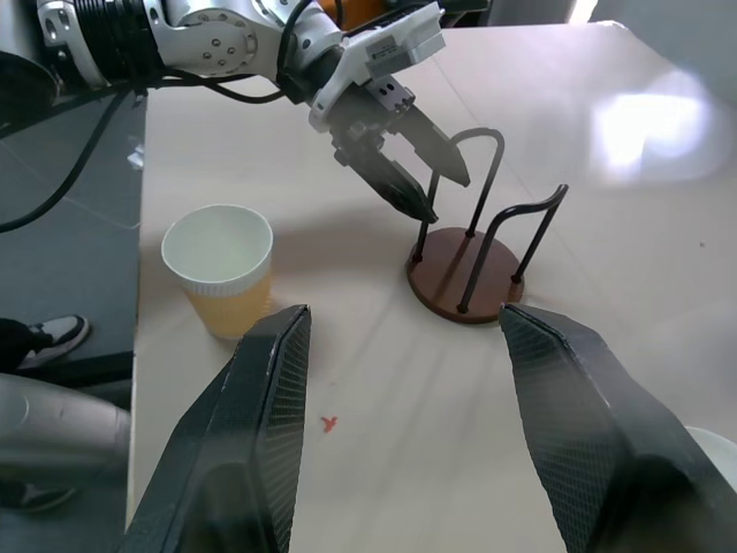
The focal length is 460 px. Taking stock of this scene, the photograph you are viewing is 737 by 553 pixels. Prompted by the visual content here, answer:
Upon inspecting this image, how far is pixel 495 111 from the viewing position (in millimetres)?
573

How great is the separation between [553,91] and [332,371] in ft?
1.678

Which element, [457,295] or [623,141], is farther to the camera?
[623,141]

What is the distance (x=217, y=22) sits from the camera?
0.282m

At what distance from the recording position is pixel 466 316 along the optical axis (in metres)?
0.368

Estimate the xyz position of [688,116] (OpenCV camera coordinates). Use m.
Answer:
(0.436, -0.219, 0.612)

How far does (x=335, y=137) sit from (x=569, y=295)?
0.790ft

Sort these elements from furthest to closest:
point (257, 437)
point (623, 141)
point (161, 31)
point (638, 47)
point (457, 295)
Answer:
point (638, 47)
point (623, 141)
point (457, 295)
point (161, 31)
point (257, 437)

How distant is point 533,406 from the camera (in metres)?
0.085

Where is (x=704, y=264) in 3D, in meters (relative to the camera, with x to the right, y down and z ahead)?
(0.324, -0.014, 0.434)

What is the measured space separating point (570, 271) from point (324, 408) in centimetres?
25.2

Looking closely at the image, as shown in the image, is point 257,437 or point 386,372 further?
point 386,372

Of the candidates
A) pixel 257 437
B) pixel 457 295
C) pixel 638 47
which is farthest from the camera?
pixel 638 47

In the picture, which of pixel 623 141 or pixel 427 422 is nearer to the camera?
pixel 427 422

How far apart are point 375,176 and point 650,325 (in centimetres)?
26.6

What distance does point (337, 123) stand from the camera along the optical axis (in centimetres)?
30.9

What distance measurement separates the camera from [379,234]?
0.422 m

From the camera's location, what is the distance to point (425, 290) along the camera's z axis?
38.0 centimetres

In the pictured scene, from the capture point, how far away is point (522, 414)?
0.297 ft

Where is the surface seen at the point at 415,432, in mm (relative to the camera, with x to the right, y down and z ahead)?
(35, 107, 318)

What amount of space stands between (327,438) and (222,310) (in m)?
0.112

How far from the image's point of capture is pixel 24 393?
411 mm
